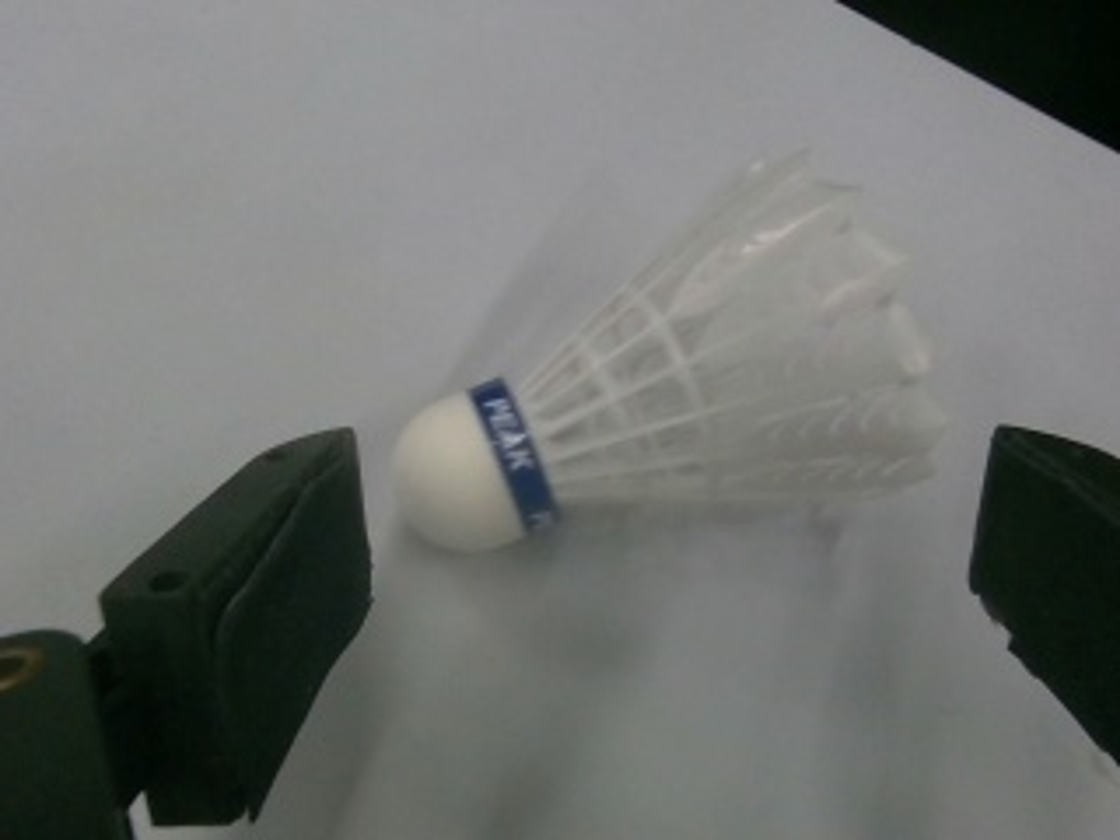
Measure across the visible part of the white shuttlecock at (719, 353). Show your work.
Real size ≈ 7.6 cm
Edge pixels: (404, 432), (900, 308)
Apparent size = √((900 − 404)² + (432 − 308)²) = 511 px
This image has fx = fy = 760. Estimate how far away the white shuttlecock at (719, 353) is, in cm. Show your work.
Distance from the camera = focal length × real size / apparent size = 760 × 7.6 / 511 = 11.3 cm
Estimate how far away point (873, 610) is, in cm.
14.7
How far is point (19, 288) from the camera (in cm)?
13.4
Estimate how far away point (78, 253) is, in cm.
14.0
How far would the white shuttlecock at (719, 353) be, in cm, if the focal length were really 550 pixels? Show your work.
Distance from the camera = focal length × real size / apparent size = 550 × 7.6 / 511 = 8.2 cm
